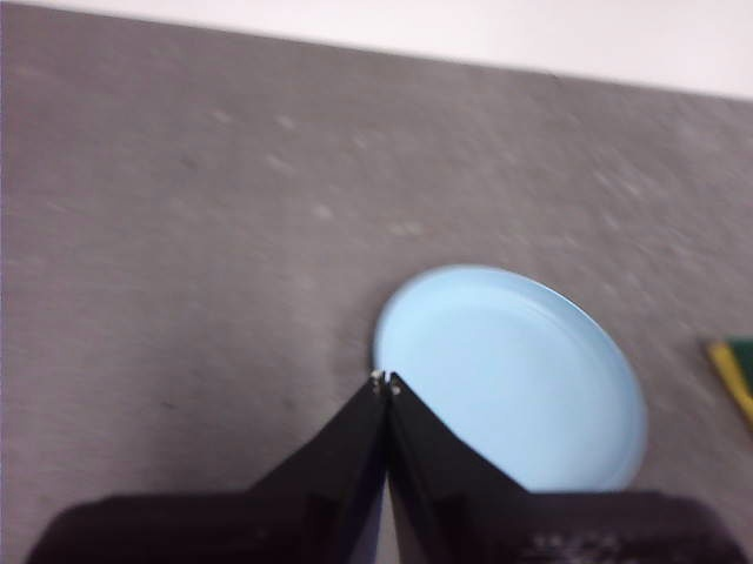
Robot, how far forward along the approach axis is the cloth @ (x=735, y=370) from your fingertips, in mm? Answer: 279
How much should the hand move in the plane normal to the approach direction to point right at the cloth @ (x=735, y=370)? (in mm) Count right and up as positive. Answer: (+292, -154)
